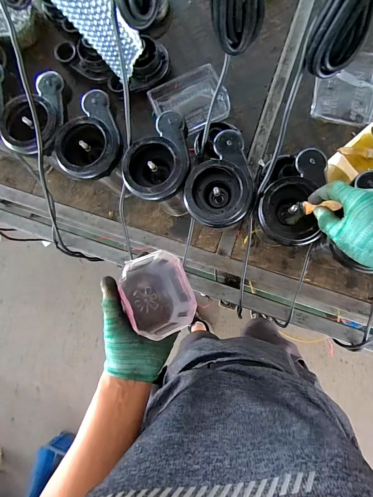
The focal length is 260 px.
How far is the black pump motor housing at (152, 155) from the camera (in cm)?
49.5
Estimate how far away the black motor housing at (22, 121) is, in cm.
52.1
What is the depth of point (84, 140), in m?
0.482
